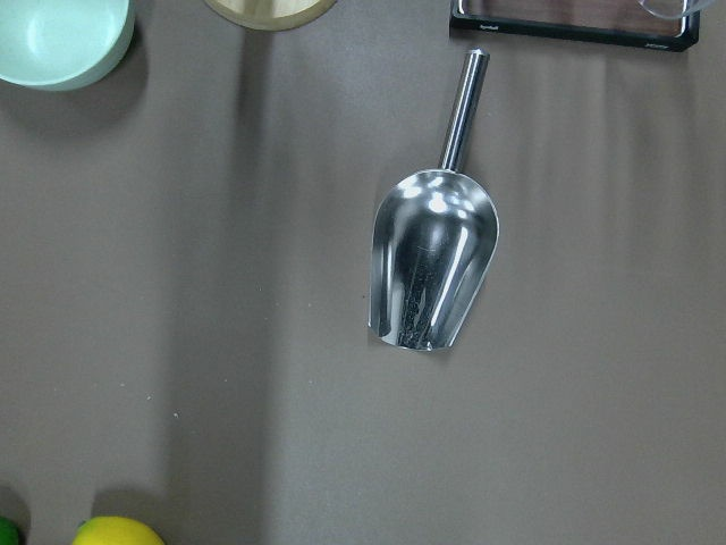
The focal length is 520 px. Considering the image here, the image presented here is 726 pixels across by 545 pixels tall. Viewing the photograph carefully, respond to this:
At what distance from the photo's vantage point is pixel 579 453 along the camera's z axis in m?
0.446

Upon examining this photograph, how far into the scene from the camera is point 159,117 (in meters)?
0.448

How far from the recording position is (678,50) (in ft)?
1.521

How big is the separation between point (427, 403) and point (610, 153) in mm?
270

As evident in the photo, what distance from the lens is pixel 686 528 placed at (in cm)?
44.6

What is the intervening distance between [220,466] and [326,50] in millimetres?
364

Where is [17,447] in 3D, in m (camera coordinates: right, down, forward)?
(-0.286, 0.146, 0.430)

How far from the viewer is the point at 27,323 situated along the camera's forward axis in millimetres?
436

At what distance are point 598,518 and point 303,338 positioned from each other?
0.961ft

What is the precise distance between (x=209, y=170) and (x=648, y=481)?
45.9 centimetres

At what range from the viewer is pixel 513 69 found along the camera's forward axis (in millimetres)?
460

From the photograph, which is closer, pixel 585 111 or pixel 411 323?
pixel 411 323

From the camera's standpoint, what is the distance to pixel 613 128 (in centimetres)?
46.1

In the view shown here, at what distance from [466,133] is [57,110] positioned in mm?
344

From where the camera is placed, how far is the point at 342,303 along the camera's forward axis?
1.460ft

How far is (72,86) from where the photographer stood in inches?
16.49

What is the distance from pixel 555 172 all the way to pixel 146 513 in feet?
1.474

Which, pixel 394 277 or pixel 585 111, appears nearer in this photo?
pixel 394 277

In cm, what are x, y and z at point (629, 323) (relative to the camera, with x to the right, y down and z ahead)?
(22.8, 4.5, 45.3)

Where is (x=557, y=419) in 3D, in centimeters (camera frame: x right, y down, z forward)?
(16.4, 12.7, 44.7)
